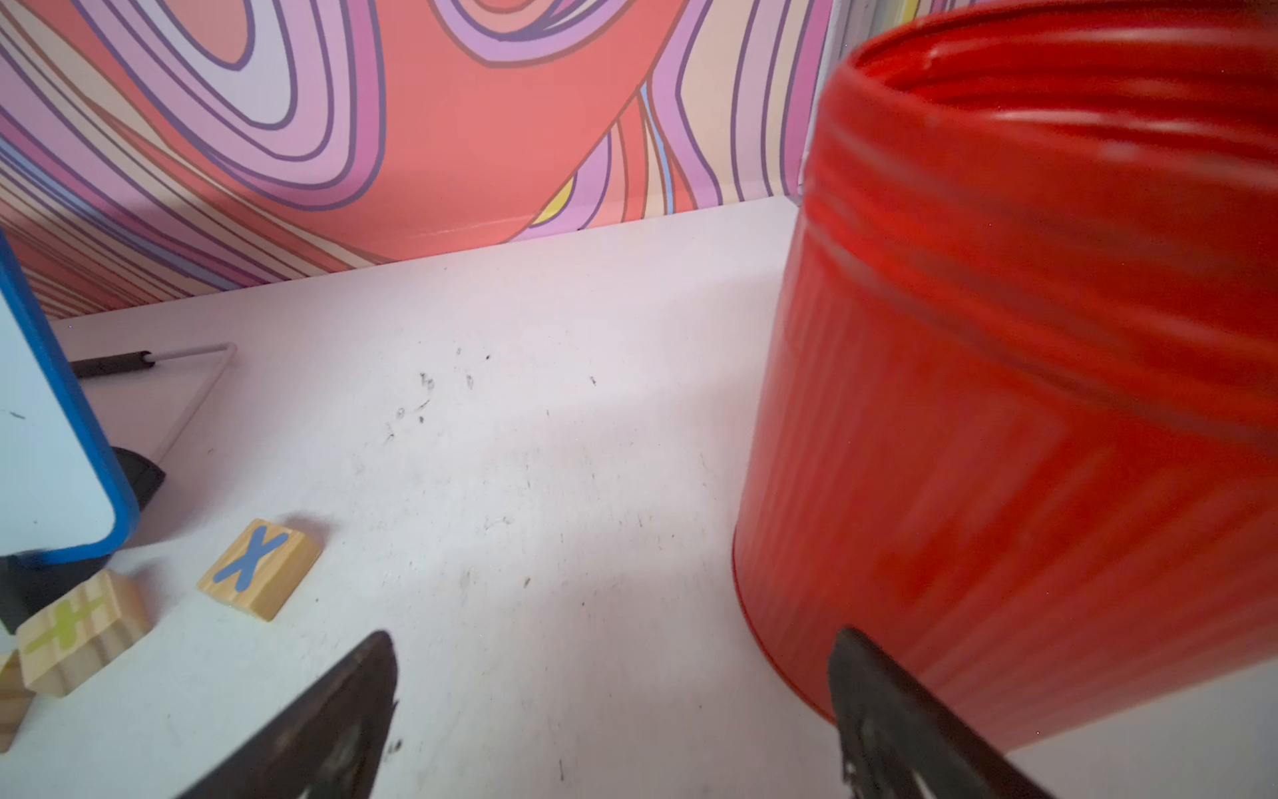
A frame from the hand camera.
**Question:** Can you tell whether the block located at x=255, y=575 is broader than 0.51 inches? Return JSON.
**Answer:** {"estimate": true}

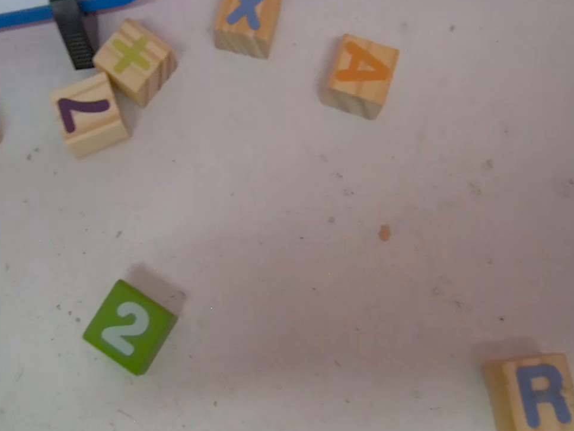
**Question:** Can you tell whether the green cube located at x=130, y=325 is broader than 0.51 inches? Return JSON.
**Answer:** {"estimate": true}

